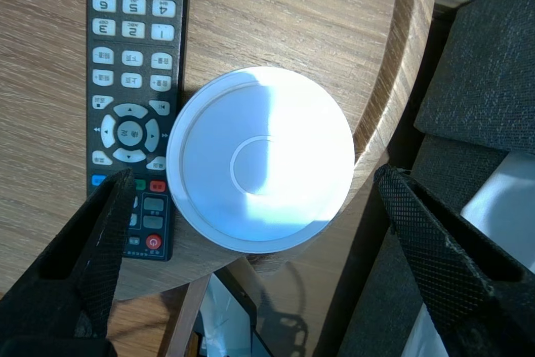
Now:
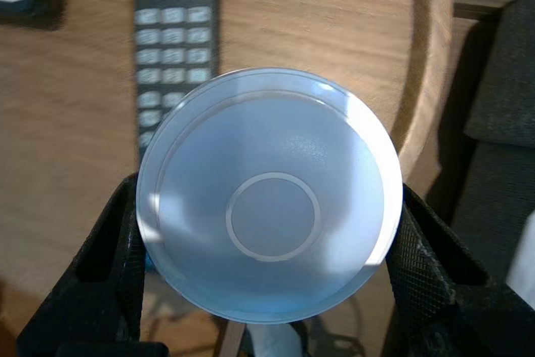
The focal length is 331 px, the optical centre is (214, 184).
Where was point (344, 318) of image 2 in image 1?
[290, 298]
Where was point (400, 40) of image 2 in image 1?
[381, 16]
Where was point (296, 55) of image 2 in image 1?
[272, 22]
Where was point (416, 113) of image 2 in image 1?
[390, 96]
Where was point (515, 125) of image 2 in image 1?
[458, 121]
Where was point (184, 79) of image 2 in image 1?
[146, 35]
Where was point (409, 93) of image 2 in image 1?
[385, 75]
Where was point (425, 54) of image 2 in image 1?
[405, 34]
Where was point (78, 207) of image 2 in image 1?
[14, 177]
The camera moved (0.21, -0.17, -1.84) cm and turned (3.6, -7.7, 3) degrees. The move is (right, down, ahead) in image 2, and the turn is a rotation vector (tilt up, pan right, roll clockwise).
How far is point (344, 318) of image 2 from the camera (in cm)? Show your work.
Same point in image 1: (290, 298)
Lens distortion: small
Without the rotation = (290, 298) rotated by (-3.6, 7.7, -3) degrees = (348, 322)
Parallax in x = 348 − 344 = 4 px, too small to triangulate
Estimated depth ≈ 79.1 cm
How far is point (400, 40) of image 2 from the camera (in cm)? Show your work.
Same point in image 1: (381, 16)
Lens distortion: small
Without the rotation = (381, 16) rotated by (-3.6, 7.7, -3) degrees = (425, 19)
Parallax in x = 425 − 400 = 25 px
Pixels from centre = 425 − 214 = 211 px
Depth = (focal length × move right − pixels from centre × move ahead) ÷ parallax = (331 × 0.21 − 211 × (-1.84)) ÷ 25 = (69.51 − (-388.24)) ÷ 25 = 457.75 ÷ 25 = 18.3 cm
